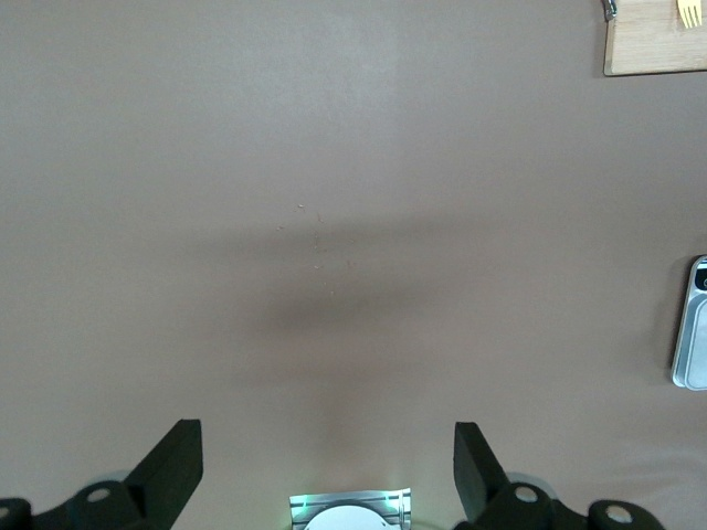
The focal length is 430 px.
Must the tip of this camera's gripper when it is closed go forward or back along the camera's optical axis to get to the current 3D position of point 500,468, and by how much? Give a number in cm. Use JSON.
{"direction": "back", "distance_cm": 4.6}

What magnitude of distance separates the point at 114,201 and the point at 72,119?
4.03 inches

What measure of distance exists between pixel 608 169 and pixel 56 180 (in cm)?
69.4

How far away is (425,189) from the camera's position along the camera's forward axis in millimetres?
546

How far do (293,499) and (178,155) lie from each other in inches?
21.75

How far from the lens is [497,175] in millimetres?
544

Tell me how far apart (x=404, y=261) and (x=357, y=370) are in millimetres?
176

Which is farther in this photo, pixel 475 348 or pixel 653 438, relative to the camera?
pixel 653 438

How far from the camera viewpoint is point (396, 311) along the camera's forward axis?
1.955 ft

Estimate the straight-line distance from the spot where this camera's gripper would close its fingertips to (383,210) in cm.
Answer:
41.4

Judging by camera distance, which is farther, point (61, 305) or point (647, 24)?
point (61, 305)

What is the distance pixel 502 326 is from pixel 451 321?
0.075 metres

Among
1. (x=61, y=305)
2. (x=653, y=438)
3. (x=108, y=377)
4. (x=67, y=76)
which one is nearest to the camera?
(x=67, y=76)

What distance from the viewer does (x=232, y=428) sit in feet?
2.108

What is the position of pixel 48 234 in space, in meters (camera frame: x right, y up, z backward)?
(-0.394, 0.045, -0.541)

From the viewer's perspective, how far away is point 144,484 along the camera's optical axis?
0.114m

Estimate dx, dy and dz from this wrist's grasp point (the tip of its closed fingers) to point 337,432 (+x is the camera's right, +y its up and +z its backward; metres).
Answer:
(-0.019, -0.186, -0.488)

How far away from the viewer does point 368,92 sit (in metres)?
0.507

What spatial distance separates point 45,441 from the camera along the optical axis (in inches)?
24.95

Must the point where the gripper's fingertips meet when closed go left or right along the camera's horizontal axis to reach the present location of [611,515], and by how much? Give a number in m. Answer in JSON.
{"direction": "right", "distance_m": 0.067}

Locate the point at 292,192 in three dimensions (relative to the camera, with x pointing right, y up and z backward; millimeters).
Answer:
(-81, 97, -539)

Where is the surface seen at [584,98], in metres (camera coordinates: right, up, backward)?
(0.280, 0.210, -0.521)

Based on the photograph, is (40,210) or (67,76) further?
(40,210)

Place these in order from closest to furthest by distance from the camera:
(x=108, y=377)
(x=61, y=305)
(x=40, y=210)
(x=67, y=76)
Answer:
(x=67, y=76) → (x=40, y=210) → (x=61, y=305) → (x=108, y=377)

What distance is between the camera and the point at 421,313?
0.598 metres

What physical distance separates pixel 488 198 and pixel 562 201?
3.93 inches

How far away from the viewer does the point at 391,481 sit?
0.688 meters
